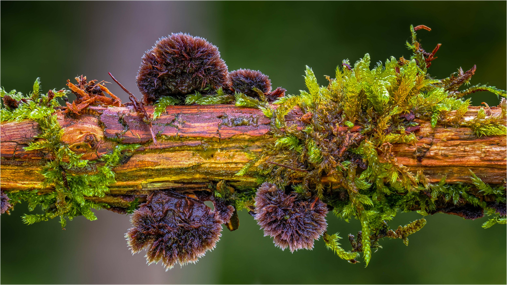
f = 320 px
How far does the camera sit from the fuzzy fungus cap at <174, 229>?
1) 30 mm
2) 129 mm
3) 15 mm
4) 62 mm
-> 4)
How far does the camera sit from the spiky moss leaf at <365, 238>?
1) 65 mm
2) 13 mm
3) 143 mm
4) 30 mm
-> 1)
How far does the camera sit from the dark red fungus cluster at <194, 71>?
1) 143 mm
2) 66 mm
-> 2)
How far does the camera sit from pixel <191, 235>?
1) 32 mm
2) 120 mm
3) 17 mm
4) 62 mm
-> 4)
